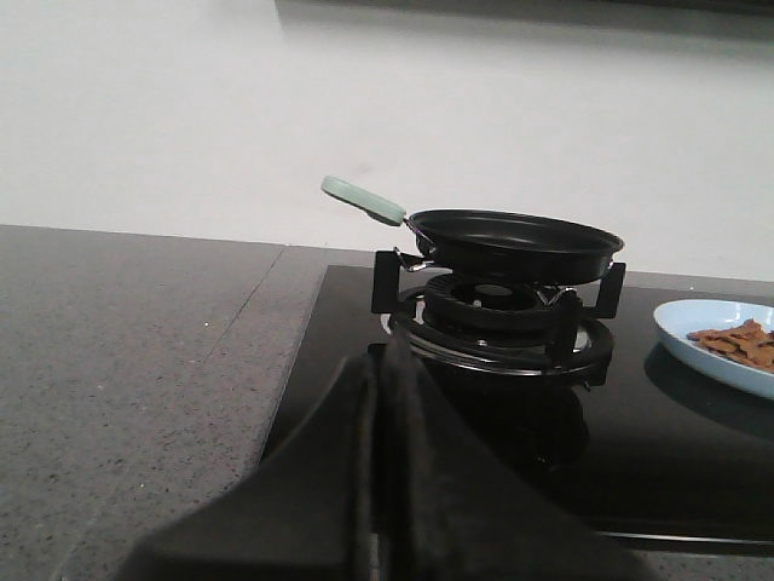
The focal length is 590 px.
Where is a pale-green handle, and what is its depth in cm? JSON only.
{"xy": [362, 200], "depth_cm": 40.3}
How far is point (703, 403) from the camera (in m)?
0.387
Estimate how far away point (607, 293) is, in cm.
50.5
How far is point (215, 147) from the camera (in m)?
0.721
